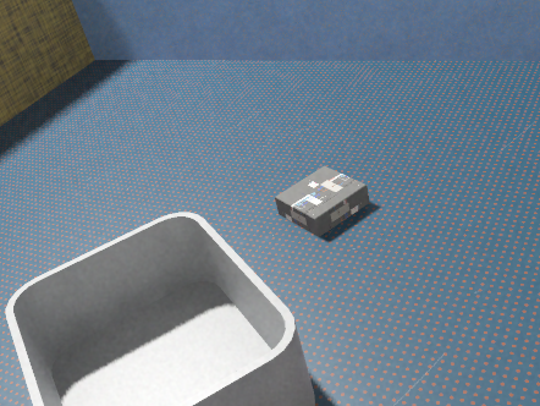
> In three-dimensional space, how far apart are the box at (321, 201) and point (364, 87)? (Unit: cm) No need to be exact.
33 cm.
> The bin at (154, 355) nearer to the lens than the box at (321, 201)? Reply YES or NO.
YES.
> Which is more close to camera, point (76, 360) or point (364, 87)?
Point (76, 360).
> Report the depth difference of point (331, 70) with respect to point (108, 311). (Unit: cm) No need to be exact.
41 cm.
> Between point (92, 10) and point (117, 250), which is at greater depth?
Point (92, 10).
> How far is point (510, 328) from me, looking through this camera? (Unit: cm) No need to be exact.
56 cm.
